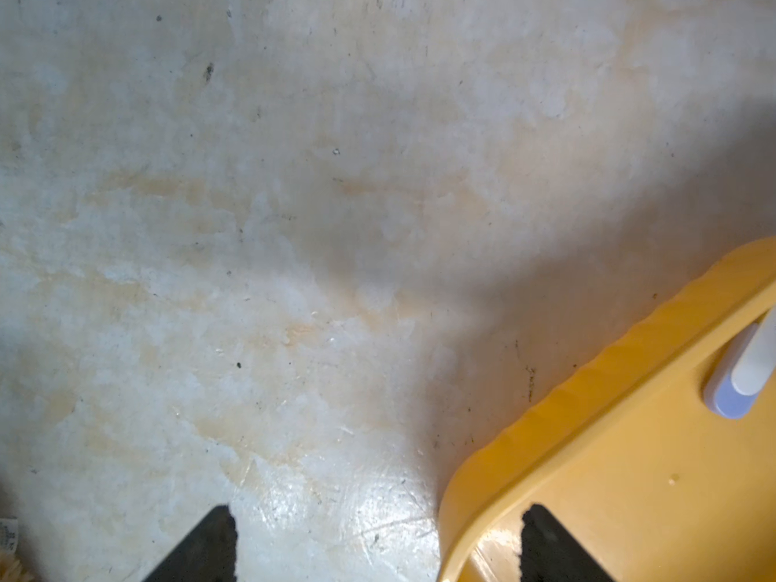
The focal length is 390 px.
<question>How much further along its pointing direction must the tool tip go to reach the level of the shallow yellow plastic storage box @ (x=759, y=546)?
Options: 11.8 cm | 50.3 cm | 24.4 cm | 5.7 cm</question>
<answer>5.7 cm</answer>
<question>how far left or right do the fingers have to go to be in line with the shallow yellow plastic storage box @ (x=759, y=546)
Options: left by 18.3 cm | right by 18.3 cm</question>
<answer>right by 18.3 cm</answer>
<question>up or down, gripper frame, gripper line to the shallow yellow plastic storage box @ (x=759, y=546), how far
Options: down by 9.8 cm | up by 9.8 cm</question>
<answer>down by 9.8 cm</answer>
